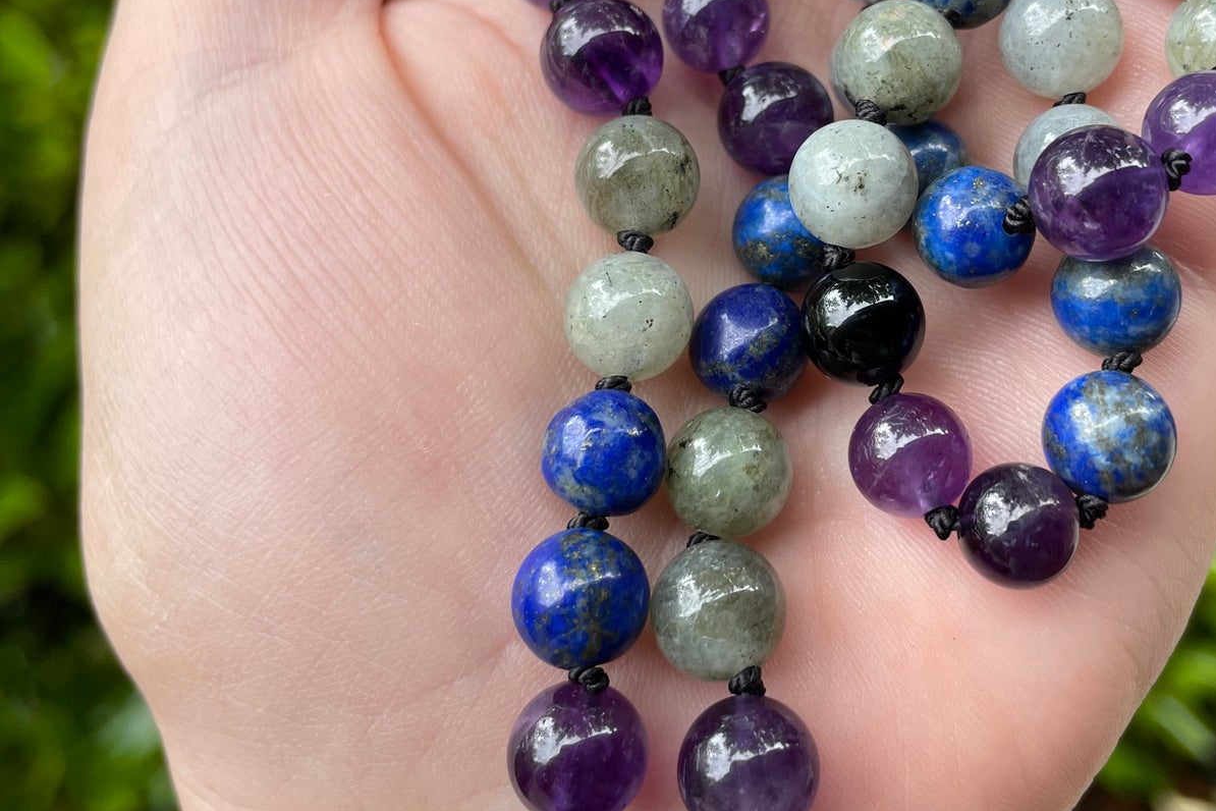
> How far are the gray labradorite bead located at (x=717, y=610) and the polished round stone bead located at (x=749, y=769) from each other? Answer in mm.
11 mm
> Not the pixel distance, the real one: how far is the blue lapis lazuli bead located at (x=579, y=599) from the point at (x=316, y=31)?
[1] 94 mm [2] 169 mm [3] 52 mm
3
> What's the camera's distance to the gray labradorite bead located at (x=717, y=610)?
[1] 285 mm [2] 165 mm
2
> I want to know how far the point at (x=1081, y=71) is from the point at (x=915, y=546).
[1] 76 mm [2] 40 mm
2
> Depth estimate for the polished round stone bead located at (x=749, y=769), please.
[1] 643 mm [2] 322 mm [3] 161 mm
3
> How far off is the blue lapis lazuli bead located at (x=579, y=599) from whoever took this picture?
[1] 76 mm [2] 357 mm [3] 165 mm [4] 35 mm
3
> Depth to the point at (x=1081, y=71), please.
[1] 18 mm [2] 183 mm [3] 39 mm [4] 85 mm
2
